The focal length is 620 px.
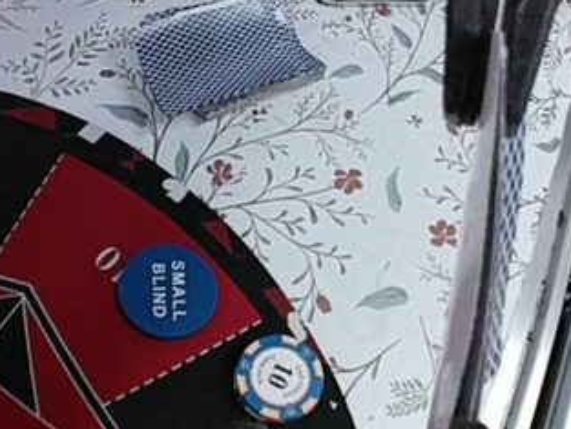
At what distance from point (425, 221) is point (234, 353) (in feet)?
0.45

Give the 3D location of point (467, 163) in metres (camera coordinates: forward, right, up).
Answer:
(0.381, 0.115, 0.031)

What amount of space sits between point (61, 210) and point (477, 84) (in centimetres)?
25.9

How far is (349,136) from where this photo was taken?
37.2 cm

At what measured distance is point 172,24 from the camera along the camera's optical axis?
0.35m

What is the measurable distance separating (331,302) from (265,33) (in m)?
0.17

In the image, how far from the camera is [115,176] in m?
0.32

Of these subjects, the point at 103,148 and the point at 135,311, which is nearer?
the point at 135,311

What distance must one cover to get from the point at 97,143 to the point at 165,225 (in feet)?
0.20

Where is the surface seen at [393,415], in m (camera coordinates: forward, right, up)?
(0.296, 0.051, -0.100)

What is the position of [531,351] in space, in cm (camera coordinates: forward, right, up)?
(32.6, 13.6, -8.0)

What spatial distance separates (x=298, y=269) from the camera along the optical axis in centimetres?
32.4

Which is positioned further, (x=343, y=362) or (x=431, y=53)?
(x=431, y=53)

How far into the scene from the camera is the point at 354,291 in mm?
324

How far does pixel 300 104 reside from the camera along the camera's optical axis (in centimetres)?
37.5

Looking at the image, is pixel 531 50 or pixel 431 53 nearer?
pixel 531 50

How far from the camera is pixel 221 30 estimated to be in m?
0.36

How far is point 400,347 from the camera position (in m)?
0.31

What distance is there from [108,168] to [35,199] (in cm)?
4.3

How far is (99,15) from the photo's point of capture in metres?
0.38

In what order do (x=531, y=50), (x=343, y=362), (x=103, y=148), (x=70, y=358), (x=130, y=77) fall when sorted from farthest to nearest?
1. (x=130, y=77)
2. (x=103, y=148)
3. (x=343, y=362)
4. (x=70, y=358)
5. (x=531, y=50)

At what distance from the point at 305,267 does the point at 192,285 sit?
6.2 cm

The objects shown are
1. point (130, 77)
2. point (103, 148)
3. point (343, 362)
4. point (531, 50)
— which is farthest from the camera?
point (130, 77)
